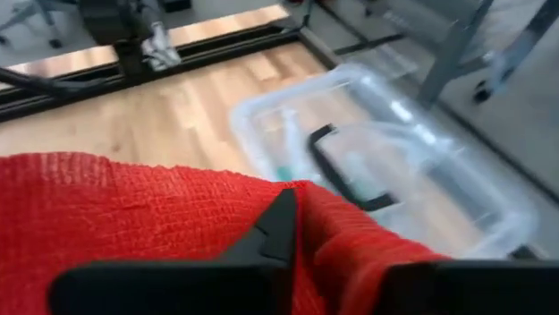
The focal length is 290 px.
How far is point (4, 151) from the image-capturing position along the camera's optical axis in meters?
0.465

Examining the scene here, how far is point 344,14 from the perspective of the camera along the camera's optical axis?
222.7 cm

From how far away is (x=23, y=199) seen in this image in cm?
10.2

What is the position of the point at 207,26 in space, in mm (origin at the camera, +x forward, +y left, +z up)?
(692, 177, 319)

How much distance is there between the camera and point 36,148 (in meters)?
0.468

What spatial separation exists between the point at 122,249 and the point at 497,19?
1759 mm

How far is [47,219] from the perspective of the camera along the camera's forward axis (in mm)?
103

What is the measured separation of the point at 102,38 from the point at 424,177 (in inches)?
21.07

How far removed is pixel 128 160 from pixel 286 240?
465 mm

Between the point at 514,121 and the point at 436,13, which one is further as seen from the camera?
the point at 514,121

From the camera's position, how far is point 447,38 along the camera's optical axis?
1138mm

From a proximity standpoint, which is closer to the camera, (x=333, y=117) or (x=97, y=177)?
(x=97, y=177)

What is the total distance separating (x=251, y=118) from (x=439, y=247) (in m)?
0.208

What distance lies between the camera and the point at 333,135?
0.966 ft

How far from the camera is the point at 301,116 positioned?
0.313 metres

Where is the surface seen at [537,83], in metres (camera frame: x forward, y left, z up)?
(1.716, -1.543, 0.440)

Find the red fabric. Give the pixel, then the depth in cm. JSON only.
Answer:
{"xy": [144, 210], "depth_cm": 11.2}

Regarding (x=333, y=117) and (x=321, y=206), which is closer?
(x=321, y=206)
